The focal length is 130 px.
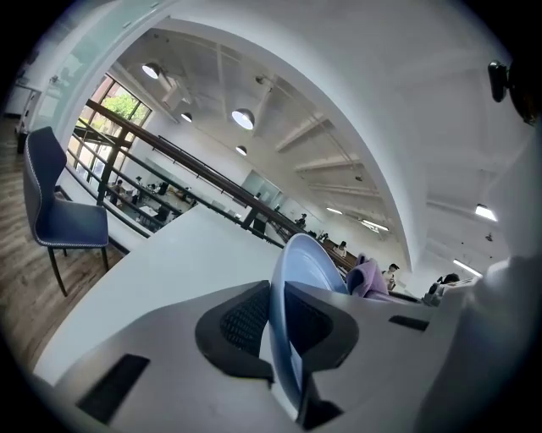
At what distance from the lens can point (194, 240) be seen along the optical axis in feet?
1.477

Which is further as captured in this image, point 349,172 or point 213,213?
point 349,172

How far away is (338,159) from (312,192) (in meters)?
2.837

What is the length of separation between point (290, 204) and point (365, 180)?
3.832 meters

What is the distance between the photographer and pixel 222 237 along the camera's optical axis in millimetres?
635

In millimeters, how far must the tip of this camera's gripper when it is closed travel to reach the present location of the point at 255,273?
459

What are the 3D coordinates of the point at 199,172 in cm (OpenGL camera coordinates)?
(-54.4, 35.5, -88.0)

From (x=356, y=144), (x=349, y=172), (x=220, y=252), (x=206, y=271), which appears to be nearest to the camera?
(x=206, y=271)

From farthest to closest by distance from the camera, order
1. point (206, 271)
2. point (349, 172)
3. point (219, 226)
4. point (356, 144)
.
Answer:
point (349, 172)
point (356, 144)
point (219, 226)
point (206, 271)

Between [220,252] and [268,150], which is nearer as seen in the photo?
[220,252]

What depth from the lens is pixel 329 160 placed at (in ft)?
14.967

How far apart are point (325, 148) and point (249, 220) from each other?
15.155 feet

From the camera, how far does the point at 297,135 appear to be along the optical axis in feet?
14.044

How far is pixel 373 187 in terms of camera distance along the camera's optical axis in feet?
12.456

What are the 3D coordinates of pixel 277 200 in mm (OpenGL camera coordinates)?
(395, 993, -7264)

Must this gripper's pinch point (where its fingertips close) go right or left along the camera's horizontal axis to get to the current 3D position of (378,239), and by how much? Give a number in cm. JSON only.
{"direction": "right", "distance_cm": 511.5}

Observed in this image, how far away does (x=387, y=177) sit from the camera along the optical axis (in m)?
1.442

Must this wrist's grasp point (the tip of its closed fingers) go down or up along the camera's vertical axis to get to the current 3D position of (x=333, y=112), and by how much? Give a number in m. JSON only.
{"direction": "up", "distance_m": 1.213}

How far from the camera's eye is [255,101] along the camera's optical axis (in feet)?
11.461

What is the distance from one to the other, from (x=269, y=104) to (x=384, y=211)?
20.140 ft

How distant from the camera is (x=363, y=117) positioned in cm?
112.0

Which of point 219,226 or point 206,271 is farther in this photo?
point 219,226

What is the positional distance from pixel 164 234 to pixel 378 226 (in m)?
6.803

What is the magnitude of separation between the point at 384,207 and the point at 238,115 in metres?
5.950

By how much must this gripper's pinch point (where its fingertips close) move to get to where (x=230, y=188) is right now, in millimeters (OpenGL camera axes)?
(-320, 290, -859)

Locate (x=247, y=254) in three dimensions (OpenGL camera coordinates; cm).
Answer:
(-11.8, -18.8, -64.9)

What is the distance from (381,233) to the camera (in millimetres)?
4886
